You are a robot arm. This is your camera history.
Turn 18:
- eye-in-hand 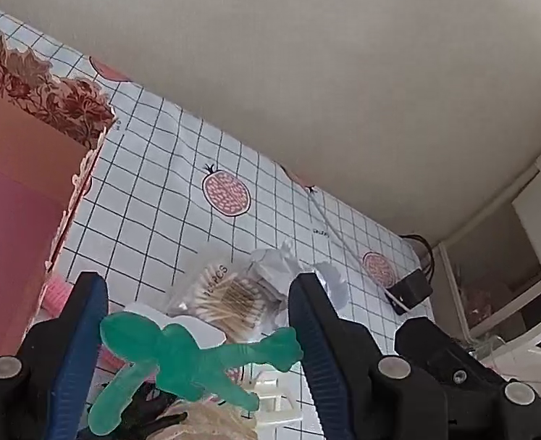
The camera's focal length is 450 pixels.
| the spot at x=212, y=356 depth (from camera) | 11.4 cm |
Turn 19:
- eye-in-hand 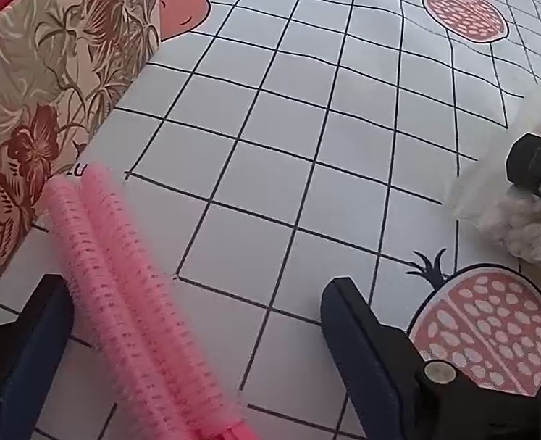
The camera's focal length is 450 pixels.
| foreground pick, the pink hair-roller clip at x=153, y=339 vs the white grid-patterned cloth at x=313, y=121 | the pink hair-roller clip |
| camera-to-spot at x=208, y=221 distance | 14.1 cm |
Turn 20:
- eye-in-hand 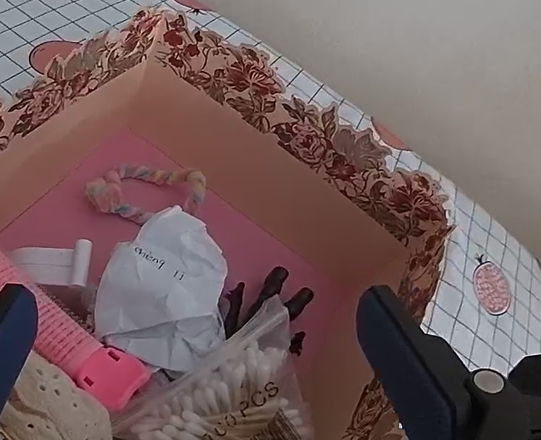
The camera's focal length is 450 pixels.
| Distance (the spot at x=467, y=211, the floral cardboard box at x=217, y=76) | 34.9 cm |
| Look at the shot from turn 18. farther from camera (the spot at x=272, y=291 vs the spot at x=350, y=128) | the spot at x=350, y=128 |
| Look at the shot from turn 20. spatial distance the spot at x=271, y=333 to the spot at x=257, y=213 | 14.4 cm |
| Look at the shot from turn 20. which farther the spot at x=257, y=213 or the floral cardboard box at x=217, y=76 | the spot at x=257, y=213 |
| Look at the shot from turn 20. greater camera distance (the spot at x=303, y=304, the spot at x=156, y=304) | the spot at x=303, y=304 |
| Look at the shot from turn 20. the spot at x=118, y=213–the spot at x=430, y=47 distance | 40.1 cm |
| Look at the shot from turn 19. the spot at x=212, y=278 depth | 13.1 cm |
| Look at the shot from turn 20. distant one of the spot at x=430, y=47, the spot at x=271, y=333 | the spot at x=430, y=47 |
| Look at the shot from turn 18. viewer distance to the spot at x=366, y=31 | 53.8 cm |
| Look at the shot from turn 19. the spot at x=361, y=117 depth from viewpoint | 17.5 cm |
